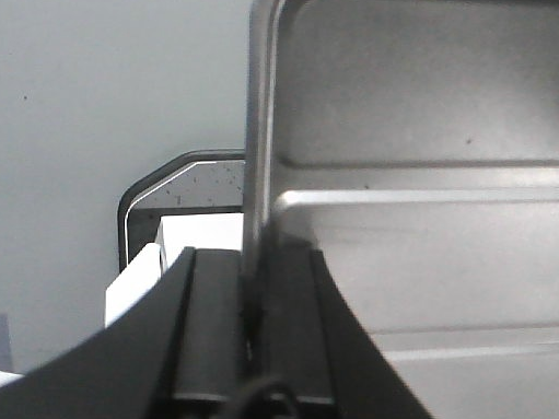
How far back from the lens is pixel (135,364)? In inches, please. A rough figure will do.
Estimated at 3 in.

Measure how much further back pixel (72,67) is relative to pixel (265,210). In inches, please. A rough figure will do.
Estimated 28 in.

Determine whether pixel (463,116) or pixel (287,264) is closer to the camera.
Going with pixel (287,264).

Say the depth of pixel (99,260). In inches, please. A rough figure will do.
Looks like 43 in.

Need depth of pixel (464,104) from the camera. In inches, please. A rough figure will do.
Around 5 in.

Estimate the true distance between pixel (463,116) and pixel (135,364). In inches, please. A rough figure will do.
4 in

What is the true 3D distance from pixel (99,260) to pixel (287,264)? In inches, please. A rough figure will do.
It comes to 41 in.

